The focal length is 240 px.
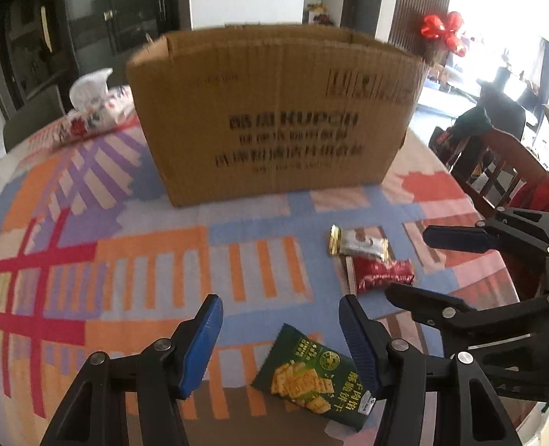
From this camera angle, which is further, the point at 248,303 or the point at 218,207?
the point at 218,207

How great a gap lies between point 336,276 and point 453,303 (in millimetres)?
105

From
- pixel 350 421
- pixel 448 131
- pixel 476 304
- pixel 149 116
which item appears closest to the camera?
pixel 350 421

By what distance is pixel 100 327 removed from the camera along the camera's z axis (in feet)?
0.490

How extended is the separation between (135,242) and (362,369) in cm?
21.4

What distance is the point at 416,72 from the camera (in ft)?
0.443

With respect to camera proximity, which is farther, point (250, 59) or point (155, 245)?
point (155, 245)

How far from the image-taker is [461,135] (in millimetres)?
393

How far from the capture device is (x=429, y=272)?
18.7 centimetres

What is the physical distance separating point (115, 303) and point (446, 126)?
2887 mm

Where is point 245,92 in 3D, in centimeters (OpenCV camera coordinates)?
(-2.0, -8.8, 14.2)

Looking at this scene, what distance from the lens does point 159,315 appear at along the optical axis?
0.162 m

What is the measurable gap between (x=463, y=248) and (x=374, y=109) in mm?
127

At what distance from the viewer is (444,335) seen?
8.3 centimetres

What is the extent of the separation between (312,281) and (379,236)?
83 mm

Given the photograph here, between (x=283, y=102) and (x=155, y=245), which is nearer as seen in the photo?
(x=283, y=102)

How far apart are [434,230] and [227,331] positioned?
169 millimetres

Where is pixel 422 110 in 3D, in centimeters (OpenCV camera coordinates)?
(151.8, -120.4, 192.7)

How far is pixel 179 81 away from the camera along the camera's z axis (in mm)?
125

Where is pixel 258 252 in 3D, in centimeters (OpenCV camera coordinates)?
(-1.3, 2.5, 19.8)

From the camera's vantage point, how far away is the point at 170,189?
20.0 centimetres

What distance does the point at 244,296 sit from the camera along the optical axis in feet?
0.574

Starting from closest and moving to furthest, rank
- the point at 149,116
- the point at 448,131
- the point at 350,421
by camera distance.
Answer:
1. the point at 350,421
2. the point at 149,116
3. the point at 448,131
